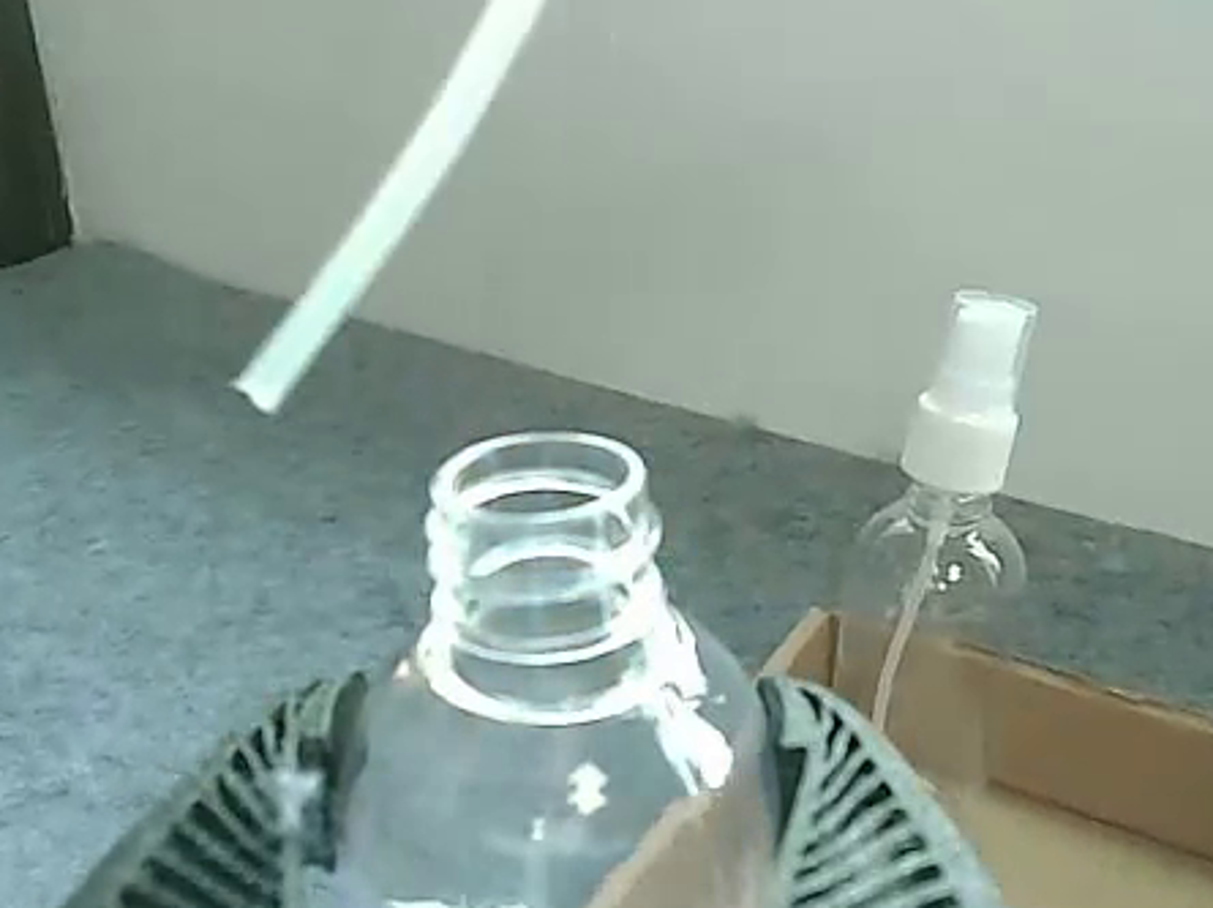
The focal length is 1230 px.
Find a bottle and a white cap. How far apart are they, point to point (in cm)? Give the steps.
Bottle: pixel (557, 713), depth: about 10.1 cm
White cap: pixel (963, 421), depth: about 26.6 cm
Gap in the image plane: about 8.8 cm
Depth gap = 26.6 - 10.1 = 16.5 cm
Total distance = sqrt(gap in the image plane^2 + depth gap^2) = sqrt(8.8^2 + 16.5^2) = 18.7 cm
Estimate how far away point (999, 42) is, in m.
0.423
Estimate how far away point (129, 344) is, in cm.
61.9
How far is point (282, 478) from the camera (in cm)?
49.9
